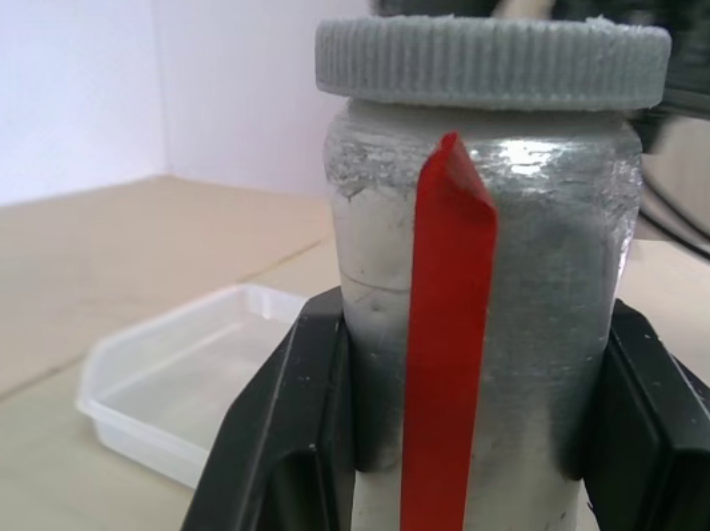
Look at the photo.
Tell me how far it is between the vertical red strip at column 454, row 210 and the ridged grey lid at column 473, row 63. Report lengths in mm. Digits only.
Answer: 16
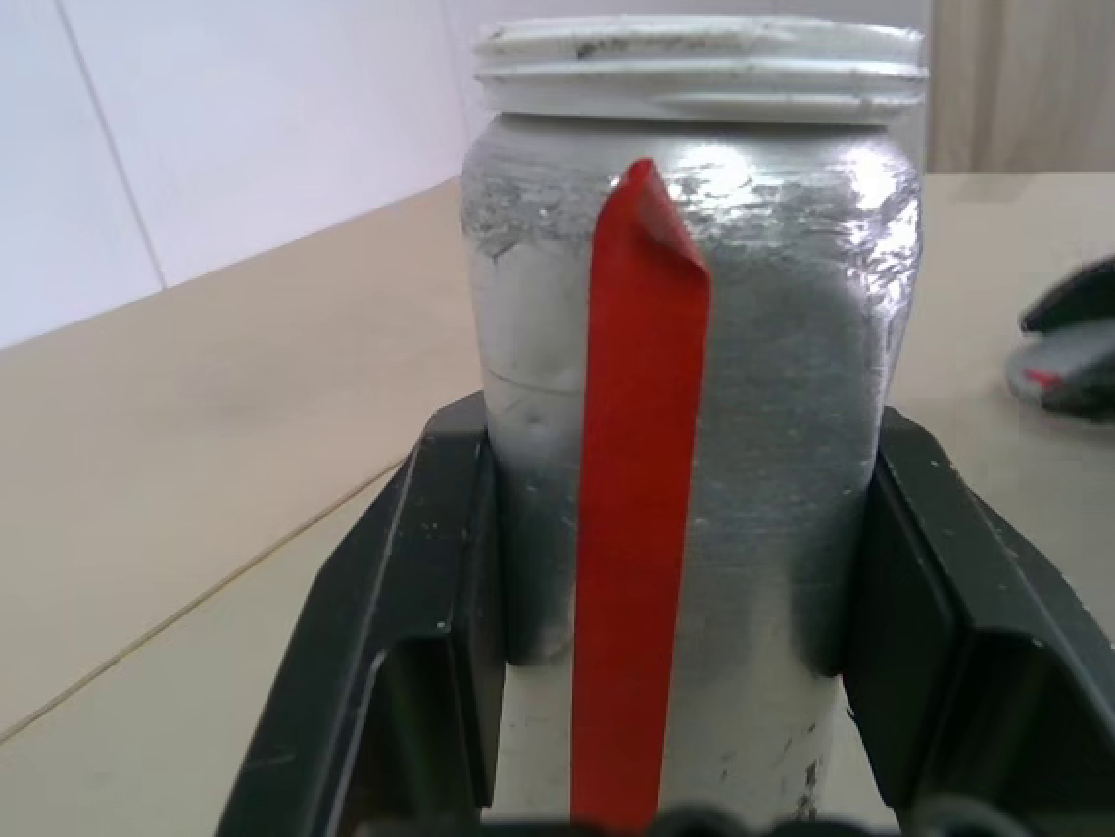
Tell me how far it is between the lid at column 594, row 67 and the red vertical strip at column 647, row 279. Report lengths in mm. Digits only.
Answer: 17
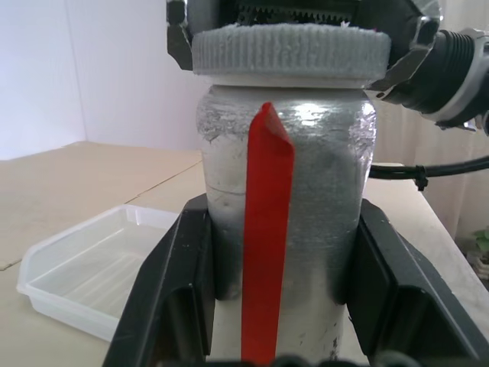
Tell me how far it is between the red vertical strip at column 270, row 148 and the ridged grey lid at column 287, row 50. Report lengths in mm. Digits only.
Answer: 19
